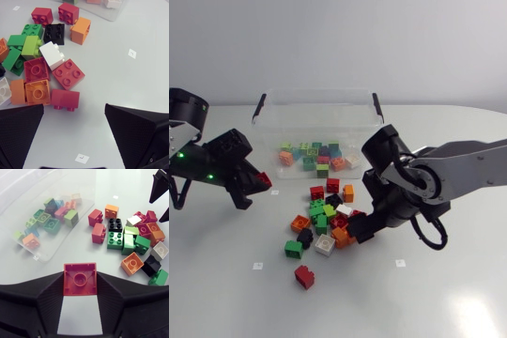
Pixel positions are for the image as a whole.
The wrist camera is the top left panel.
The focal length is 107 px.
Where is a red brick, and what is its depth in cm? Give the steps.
Location: (65, 99)
Edge pixels: (51, 98), (78, 101)
Apparent size = √((78 - 51)² + (101 - 98)²) = 27 px
Real size ≈ 3.2 cm
Distance = focal length · real size / apparent size = 107 · 3.2 / 27 = 12.7 cm
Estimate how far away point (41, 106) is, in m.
0.098
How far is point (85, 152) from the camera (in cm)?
13.3
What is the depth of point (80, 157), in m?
0.130
